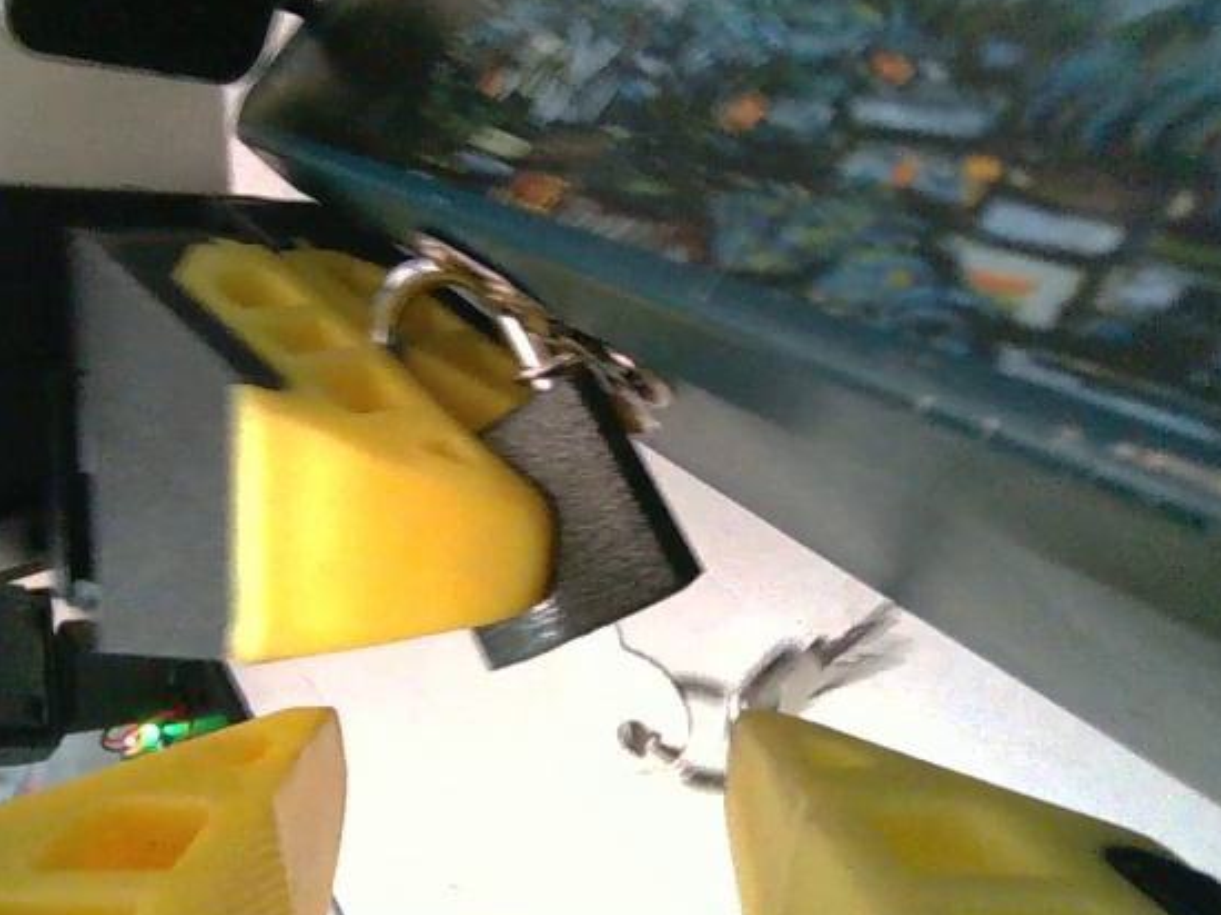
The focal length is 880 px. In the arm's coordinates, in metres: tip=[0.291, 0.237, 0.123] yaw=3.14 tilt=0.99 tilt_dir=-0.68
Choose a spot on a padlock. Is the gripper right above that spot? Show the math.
Padlock: at (573, 518)
Going straight down, the gripper lands at: (984, 652)
Offset right in the image ≈ -0.004 m
Offset up in the image ≈ 0.025 m
Image right, in the arm's axes = (cos(yaw), sin(yaw)) = (cos(3.14), sin(3.14)) = (-1.000, 0.002)
Image up, in the arm's axes = (-sin(yaw), cos(yaw)) = (-0.002, -1.000)
Move = offset right × image right + offset up × image up = -0.004 × (-1.000, 0.002) + 0.025 × (-0.002, -1.000) = (0.004, -0.025) m
Target = tip + move = (0.291, 0.237) + (0.004, -0.025) = (0.295, 0.212) m
Distance to move = √(0.004² + (-0.025)²) = 0.025 m
Lined up (within 0.02 m)? 0.025 ≥ 0.02, so no
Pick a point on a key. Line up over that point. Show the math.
Key: at (806, 674)
Going straight down, the gripper lands at: (984, 652)
Offset right in the image ≈ -0.039 m
Offset up in the image ≈ -0.009 m
Image right, in the arm's axes = (cos(yaw), sin(yaw)) = (cos(3.14), sin(3.14)) = (-1.000, 0.002)
Image up, in the arm's axes = (-sin(yaw), cos(yaw)) = (-0.002, -1.000)
Move = offset right × image right + offset up × image up = -0.039 × (-1.000, 0.002) + (-0.009) × (-0.002, -1.000) = (0.039, 0.009) m
Target = tip + move = (0.291, 0.237) + (0.039, 0.009) = (0.330, 0.246) m
Distance to move = √(0.039² + 0.009²) = 0.040 m
Already lined up (within 0.02 m)? 0.040 ≥ 0.02, so no
